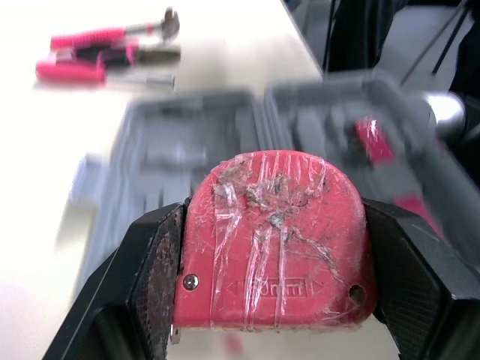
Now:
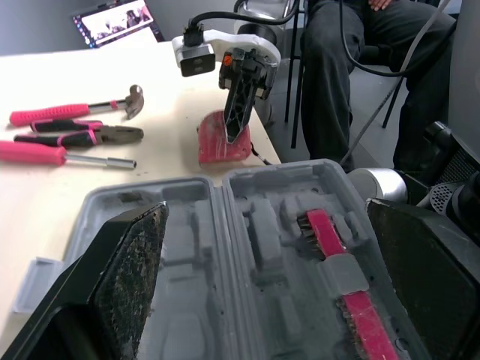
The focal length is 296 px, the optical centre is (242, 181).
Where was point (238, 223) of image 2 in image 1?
[283, 137]
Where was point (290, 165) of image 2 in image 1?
[337, 81]
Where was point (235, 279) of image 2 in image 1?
hidden
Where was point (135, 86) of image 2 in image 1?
[170, 10]
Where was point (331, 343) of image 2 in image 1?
hidden
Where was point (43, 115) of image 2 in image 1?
[81, 39]
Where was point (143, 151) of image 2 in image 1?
[181, 72]
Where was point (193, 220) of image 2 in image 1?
[234, 133]
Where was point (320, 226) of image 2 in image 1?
[370, 138]
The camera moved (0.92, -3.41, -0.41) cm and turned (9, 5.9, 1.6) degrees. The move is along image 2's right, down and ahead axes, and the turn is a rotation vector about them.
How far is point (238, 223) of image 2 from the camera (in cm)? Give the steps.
Match in image 1: (283, 137)
Lens distortion: small
With the camera's turn undone = (283, 137) rotated by (-9, -5.9, -1.6) degrees = (251, 183)
Shift in y = 183 - 223 = -40 px
Pixels from centre = 183 - 181 = 2 px
Depth = (focal length * move down - pixels from centre * move ahead) / shift = (296 * (-3.41) - 2 * (-0.41)) / (-40) = (-1009.36 - (-0.82)) / (-40) = -1008.54 / (-40) = 25.2 cm
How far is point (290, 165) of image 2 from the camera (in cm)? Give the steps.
Match in image 1: (337, 81)
Lens distortion: small
With the camera's turn undone = (337, 81) rotated by (-9, -5.9, -1.6) degrees = (299, 130)
Shift in y = 130 - 165 = -35 px
Pixels from centre = 130 - 181 = -51 px
Depth = (focal length * move down - pixels from centre * move ahead) / shift = (296 * (-3.41) - (-51) * (-0.41)) / (-35) = (-1009.36 - 20.91) / (-35) = -1030.27 / (-35) = 29.4 cm
